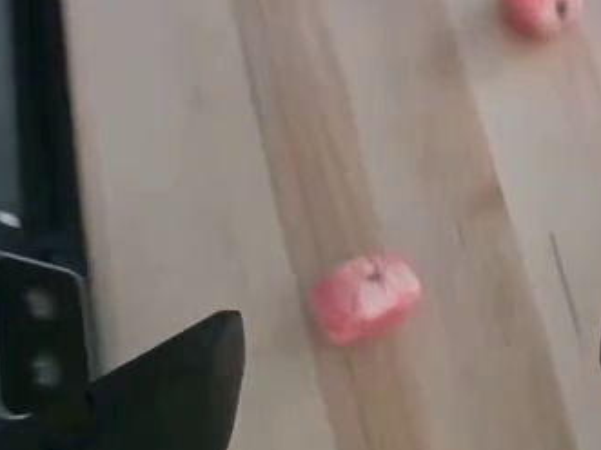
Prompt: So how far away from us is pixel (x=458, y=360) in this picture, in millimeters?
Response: 183

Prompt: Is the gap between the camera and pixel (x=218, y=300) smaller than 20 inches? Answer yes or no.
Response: yes

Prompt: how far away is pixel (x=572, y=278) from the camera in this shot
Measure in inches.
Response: 7.3

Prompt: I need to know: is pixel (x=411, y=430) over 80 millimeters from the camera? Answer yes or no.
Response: yes

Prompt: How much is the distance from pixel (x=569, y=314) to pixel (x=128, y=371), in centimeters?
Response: 14.8

